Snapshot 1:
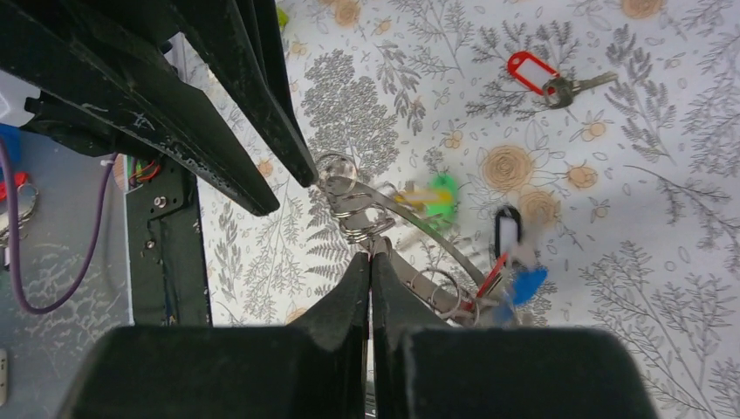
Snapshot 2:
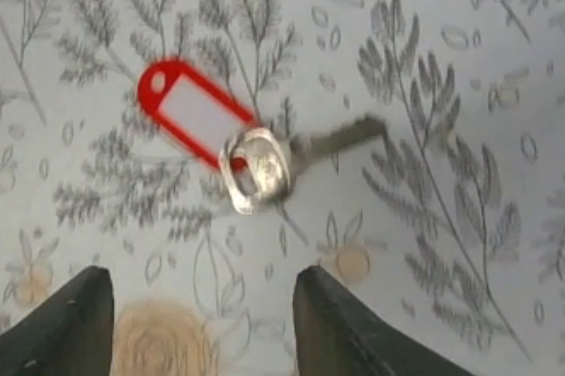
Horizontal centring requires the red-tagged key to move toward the right.
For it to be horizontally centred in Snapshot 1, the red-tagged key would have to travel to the left.
